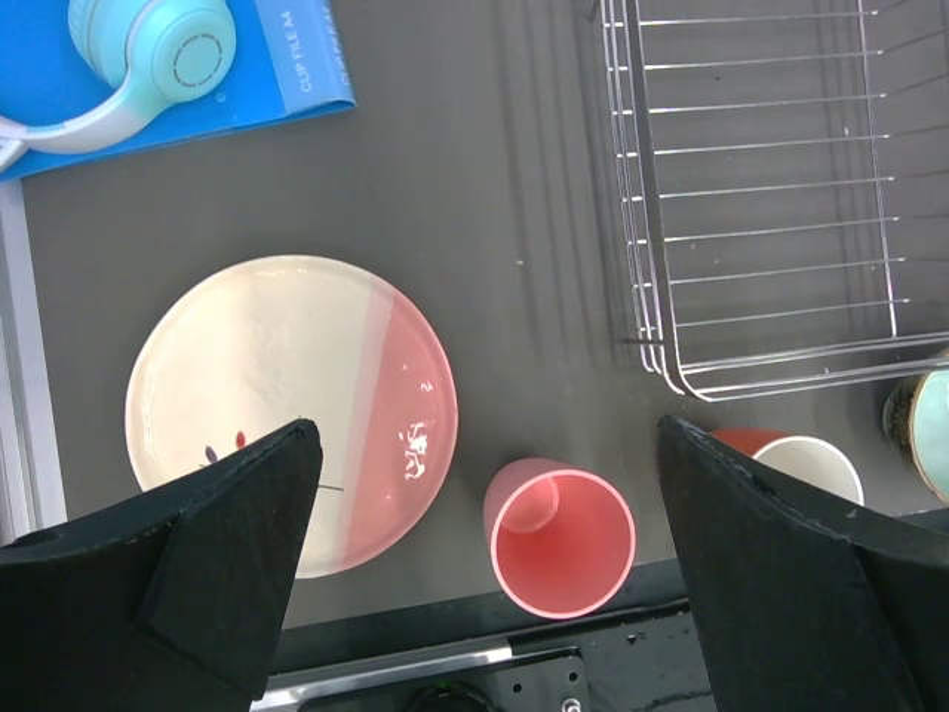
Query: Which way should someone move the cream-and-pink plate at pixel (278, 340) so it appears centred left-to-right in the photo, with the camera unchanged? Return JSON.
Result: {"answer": "right"}
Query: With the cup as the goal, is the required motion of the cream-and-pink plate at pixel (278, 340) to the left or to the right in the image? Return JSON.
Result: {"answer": "right"}
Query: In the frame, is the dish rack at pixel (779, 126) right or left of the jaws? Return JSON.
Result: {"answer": "right"}
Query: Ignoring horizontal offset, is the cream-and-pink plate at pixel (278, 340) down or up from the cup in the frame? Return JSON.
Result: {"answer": "up"}
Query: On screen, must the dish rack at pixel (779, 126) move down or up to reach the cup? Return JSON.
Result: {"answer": "down"}
